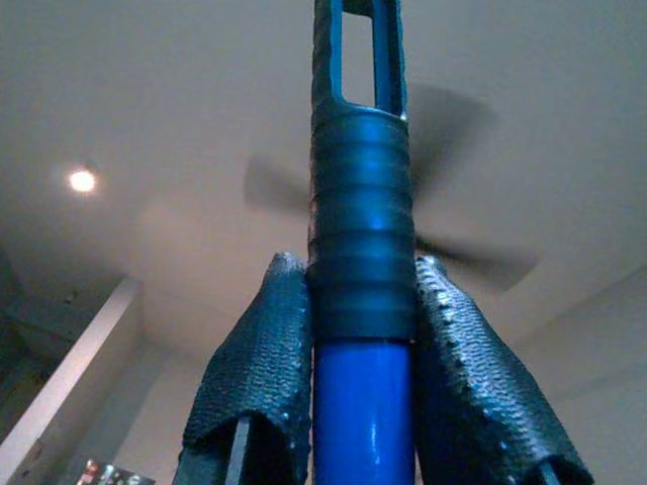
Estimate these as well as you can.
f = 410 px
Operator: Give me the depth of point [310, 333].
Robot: approx. 7.4 centimetres
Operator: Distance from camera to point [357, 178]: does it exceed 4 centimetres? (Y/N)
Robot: Y
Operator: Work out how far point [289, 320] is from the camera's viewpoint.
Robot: approx. 7.0 centimetres
